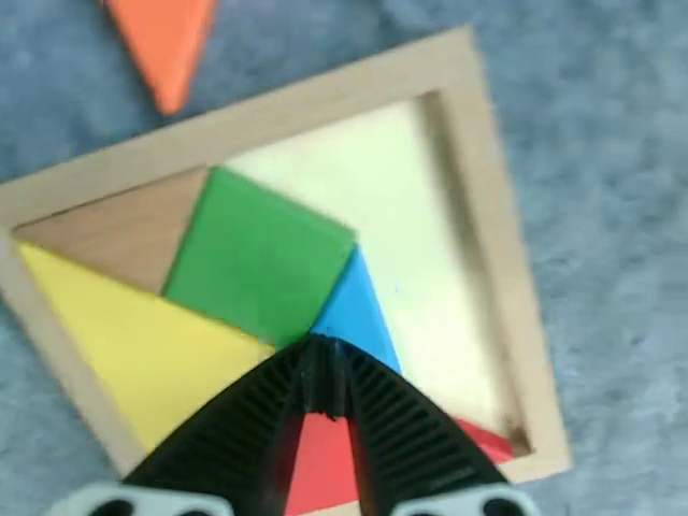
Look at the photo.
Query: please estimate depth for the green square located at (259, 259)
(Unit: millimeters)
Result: The green square located at (259, 259) sits about 109 millimeters away.
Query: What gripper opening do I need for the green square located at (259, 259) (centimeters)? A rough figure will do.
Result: Around 3 centimeters, I'd say.
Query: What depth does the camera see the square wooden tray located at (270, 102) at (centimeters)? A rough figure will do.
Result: It's roughly 10 centimeters from the lens.
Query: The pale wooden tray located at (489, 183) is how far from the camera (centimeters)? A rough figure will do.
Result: The depth is 11 centimeters.
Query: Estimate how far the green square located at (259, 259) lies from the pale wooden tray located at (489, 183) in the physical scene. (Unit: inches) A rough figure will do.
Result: About 2 inches.
